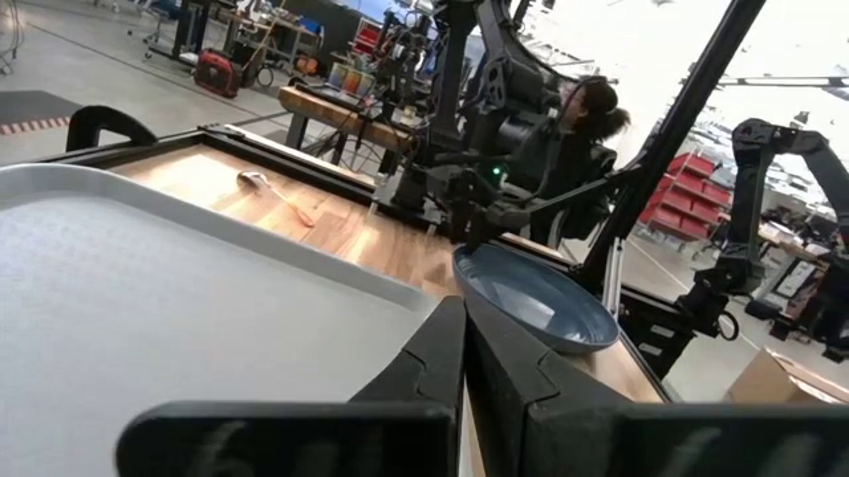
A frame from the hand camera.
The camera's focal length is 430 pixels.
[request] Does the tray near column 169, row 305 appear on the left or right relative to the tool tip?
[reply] left
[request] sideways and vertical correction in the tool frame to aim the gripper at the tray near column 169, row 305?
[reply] left: 0.22 meters; down: 0.11 meters
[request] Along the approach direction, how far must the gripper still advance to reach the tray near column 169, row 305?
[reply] 0.21 meters
